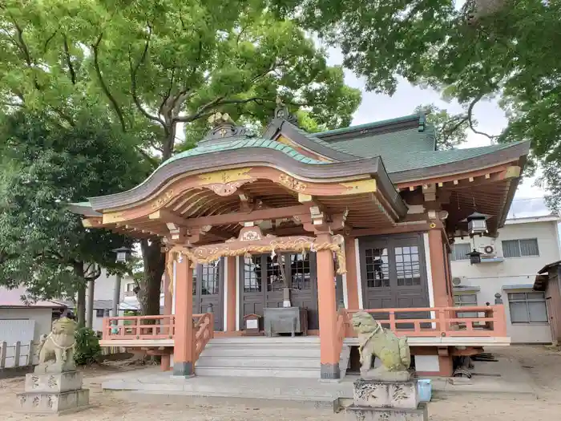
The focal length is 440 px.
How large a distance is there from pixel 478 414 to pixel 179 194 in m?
5.94

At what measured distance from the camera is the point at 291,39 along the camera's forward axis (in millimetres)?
15906

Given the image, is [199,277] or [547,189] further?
[547,189]

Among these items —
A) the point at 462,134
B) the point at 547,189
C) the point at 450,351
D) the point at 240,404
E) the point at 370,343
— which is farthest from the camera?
the point at 462,134

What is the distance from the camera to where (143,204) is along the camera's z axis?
8523 mm

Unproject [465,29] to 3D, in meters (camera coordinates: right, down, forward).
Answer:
(3.65, -3.58, 8.78)

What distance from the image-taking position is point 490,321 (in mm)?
7809

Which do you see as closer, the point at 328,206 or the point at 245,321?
the point at 328,206

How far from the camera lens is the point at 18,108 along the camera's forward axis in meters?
12.2

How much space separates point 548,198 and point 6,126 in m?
19.0

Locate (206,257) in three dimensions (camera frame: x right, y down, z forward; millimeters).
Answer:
(-1495, 954, 8953)

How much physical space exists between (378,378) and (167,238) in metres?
5.55

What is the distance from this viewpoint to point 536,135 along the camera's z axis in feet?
45.6

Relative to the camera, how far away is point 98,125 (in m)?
12.3

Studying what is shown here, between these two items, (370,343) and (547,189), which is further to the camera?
(547,189)

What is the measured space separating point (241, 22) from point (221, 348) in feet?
37.0

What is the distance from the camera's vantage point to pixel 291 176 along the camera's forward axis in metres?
7.57

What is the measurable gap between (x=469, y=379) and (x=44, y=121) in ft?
39.5

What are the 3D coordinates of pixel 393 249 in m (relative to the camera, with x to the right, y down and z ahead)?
(2.59, 0.90, 10.12)

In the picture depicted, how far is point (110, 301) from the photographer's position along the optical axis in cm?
3253

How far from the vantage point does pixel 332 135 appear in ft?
46.3

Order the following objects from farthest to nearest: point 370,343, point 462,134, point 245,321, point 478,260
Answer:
point 462,134
point 478,260
point 245,321
point 370,343

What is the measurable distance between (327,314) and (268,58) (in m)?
11.0
